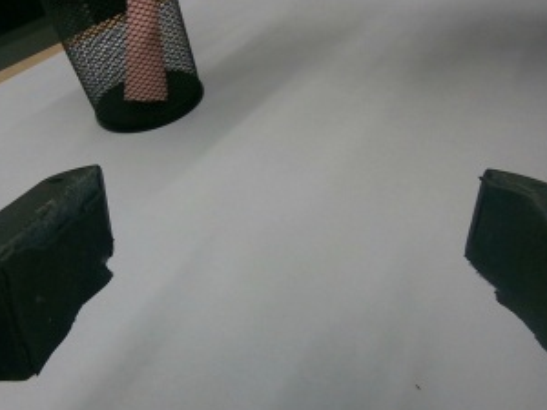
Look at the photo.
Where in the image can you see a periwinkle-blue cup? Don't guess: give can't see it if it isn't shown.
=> can't see it
What depth does the camera see pixel 22,51 at in millimetres?
=> 1528mm.
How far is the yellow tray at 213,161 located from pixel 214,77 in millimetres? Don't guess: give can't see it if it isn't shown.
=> can't see it
